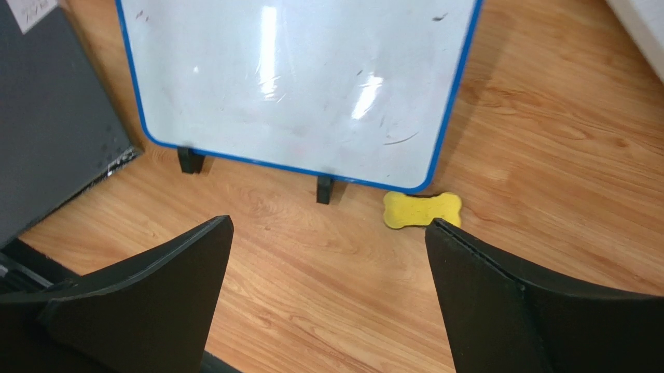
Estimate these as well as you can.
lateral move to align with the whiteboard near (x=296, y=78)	2.4 cm to the left
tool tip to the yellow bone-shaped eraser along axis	10.6 cm
